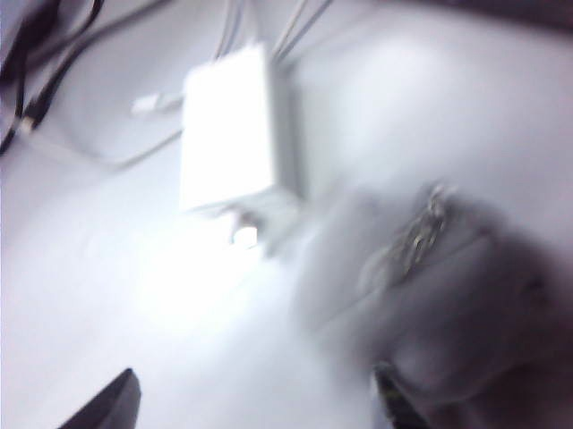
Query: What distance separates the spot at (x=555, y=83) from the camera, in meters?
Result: 0.149
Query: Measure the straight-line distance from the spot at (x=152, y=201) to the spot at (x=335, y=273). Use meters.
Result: 0.111
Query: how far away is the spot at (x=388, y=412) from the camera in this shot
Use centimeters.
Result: 8.0
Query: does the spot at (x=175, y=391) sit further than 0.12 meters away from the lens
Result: Yes.
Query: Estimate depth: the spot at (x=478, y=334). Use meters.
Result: 0.135
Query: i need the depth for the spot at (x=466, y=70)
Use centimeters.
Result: 16.5
